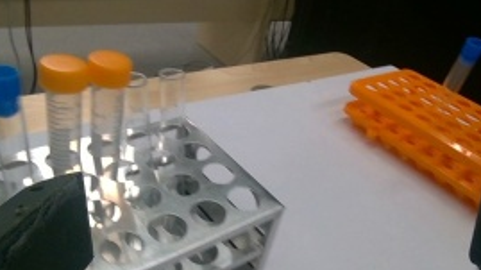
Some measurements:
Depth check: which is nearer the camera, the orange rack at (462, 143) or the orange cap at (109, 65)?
the orange cap
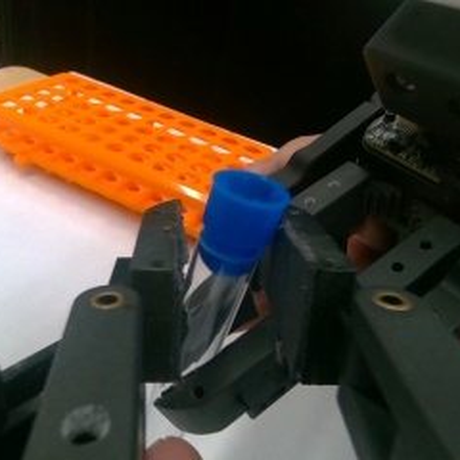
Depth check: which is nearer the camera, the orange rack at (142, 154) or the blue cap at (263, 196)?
the blue cap
